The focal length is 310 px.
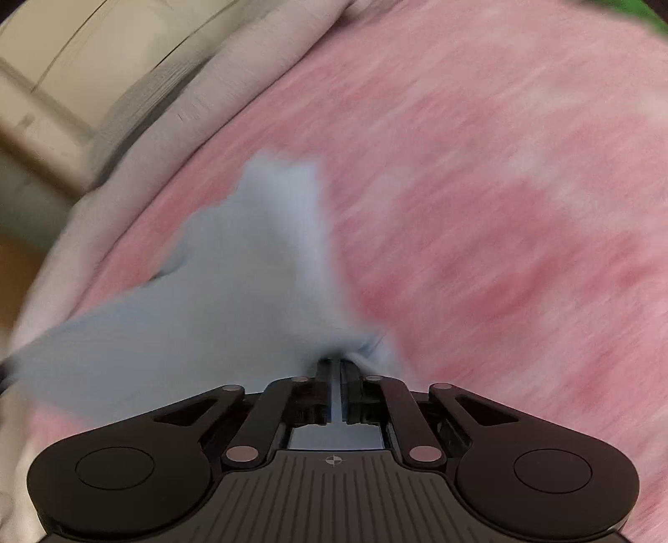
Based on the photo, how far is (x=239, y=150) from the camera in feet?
1.246

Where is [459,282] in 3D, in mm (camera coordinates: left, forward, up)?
(-66, 149, 2)

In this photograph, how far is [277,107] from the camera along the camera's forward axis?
0.387m

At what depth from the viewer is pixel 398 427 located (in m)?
0.068

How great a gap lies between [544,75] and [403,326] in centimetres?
24.2

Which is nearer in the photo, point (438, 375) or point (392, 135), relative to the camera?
point (438, 375)

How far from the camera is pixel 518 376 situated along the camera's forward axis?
11.4cm

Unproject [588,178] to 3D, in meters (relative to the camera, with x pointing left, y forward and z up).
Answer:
(-0.148, 0.125, 0.062)

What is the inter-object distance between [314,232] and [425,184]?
82 mm

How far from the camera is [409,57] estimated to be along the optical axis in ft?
0.917

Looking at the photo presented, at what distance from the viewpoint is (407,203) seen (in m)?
0.190

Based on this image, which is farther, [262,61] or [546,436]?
[262,61]

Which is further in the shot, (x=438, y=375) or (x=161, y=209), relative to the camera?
(x=161, y=209)

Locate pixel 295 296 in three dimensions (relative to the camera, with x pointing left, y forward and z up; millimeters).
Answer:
(19, 183, -5)

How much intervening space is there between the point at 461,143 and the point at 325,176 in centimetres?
11.3

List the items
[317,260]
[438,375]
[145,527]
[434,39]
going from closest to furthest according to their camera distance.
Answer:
1. [145,527]
2. [438,375]
3. [317,260]
4. [434,39]

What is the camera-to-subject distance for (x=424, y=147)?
203 mm

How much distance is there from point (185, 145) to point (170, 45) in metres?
1.572

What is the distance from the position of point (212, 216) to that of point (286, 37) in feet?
1.251

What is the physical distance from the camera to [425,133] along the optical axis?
20.9 centimetres

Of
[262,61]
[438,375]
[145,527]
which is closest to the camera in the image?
[145,527]

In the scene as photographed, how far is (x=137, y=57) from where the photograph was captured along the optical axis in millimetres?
1241

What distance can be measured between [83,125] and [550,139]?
2.325 meters
